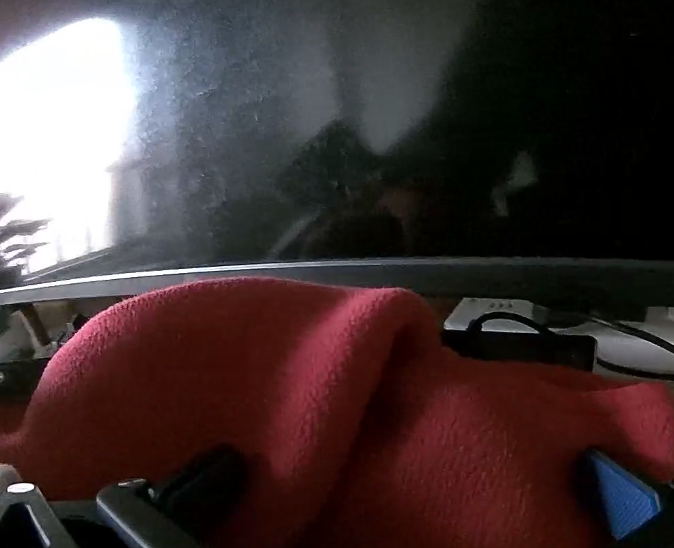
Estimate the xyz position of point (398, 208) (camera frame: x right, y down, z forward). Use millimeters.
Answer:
(27, -29, 224)

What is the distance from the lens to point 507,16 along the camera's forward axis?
0.575 feet

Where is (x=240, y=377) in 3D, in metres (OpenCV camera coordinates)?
(-0.027, 0.028, 0.142)

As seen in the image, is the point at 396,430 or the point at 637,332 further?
the point at 637,332

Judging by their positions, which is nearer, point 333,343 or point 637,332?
point 333,343

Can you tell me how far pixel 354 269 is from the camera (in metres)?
0.244

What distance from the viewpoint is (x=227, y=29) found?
235 millimetres

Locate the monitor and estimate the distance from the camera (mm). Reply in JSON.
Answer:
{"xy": [404, 76], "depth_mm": 205}

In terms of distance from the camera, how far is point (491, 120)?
0.633 feet

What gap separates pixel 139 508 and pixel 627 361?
280mm

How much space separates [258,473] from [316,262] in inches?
5.56

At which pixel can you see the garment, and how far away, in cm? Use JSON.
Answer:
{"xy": [335, 418], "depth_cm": 13.0}

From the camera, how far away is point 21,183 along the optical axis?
1.200 ft

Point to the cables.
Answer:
(666,347)

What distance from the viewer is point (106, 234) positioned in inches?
12.84

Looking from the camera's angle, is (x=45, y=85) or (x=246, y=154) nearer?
(x=246, y=154)

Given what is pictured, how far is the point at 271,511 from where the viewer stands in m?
0.117

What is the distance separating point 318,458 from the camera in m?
0.125

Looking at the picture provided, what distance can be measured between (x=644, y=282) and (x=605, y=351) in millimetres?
113
